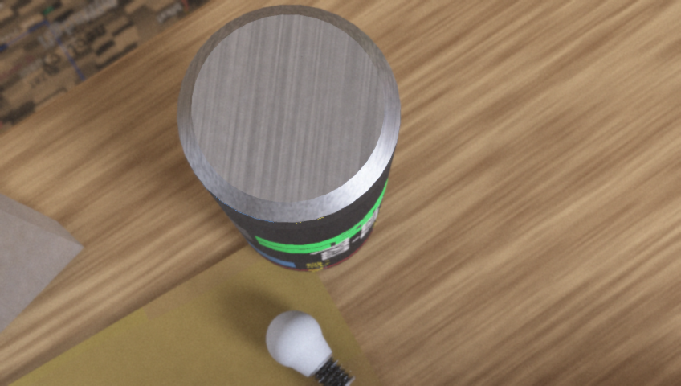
The depth of the spot at (519,57) is 37.1 centimetres.
The camera is separated from the can near (292,132) by 22.6 centimetres.
Judging by eye, the bulb near (304,348) is 33.2 centimetres from the camera.
